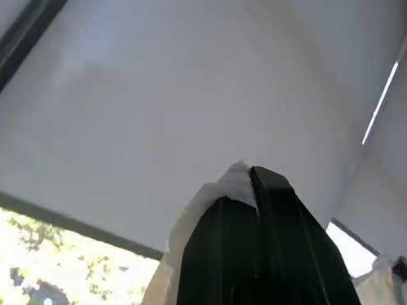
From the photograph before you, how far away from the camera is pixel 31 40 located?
0.50 metres

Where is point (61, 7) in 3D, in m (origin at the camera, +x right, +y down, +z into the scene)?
(-0.235, -0.241, 0.541)

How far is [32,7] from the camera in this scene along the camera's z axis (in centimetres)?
50.3

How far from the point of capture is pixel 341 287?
0.196 ft

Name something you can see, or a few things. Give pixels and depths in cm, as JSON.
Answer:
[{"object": "white bag", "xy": [234, 179], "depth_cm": 8.6}]

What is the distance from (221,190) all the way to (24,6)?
0.55 m

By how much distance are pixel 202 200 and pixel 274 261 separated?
3.0 cm

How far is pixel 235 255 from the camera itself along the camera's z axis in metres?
0.06

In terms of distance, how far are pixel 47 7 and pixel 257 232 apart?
563mm

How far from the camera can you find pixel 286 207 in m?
0.07

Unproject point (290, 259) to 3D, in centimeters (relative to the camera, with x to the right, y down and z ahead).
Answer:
(1.7, 2.0, 6.1)

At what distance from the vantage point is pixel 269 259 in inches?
2.47

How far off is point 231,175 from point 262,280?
0.03m

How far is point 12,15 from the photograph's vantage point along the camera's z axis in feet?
1.60

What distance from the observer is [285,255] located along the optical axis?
0.06 meters
